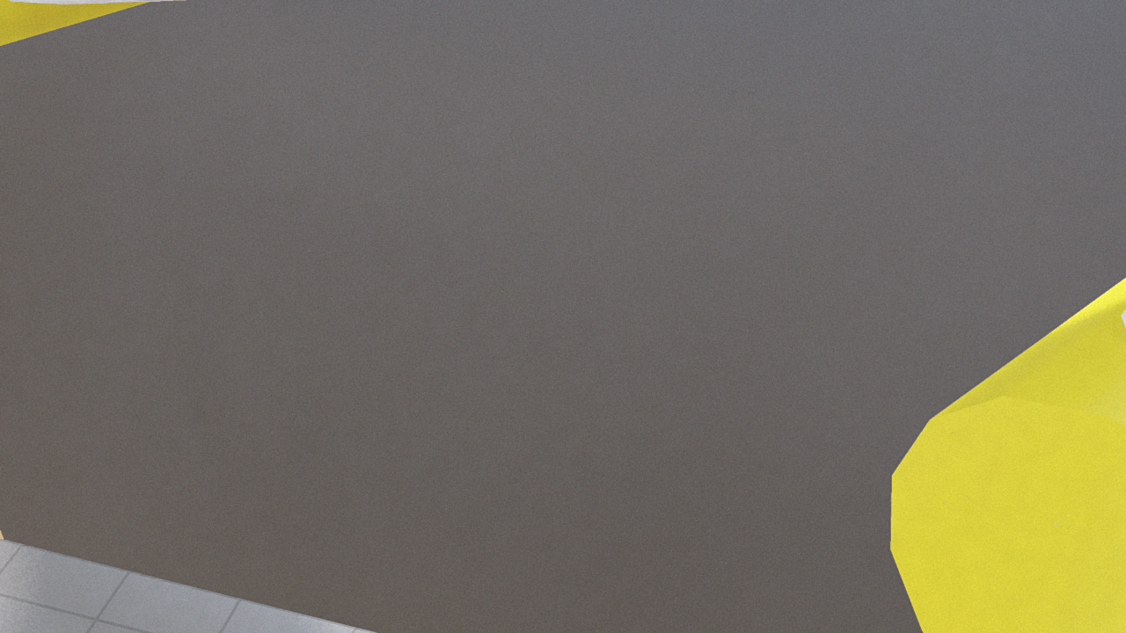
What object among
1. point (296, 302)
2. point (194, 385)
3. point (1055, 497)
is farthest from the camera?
point (194, 385)

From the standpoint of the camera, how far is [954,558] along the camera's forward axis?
0.610 ft

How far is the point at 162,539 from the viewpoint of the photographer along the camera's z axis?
2.677 feet

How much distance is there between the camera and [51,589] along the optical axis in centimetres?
36.1

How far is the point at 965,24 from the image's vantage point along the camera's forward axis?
0.472 metres

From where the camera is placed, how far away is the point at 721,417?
0.623 meters

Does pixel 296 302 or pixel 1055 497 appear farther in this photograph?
pixel 296 302

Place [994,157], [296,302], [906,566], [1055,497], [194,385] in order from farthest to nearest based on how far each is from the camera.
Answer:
[194,385] → [296,302] → [994,157] → [906,566] → [1055,497]

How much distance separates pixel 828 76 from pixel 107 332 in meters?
0.423

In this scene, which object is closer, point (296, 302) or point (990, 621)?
point (990, 621)

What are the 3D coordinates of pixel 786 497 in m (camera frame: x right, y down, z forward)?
(0.113, 0.091, 0.645)

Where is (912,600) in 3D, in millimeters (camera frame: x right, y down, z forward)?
(54, 44, 197)

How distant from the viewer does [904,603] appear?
669 mm

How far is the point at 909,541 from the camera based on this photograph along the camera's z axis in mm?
192

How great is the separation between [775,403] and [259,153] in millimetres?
270

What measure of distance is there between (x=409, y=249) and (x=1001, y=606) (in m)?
0.455

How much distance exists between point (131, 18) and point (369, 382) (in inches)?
8.54

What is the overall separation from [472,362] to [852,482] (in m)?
0.197

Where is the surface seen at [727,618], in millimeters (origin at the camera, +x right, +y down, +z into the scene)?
(92, 169, 715)

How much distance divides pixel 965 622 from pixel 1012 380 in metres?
0.040

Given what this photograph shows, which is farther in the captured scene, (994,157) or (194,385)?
(194,385)

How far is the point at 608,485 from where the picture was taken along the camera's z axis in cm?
67.5

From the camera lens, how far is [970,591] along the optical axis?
0.186 m
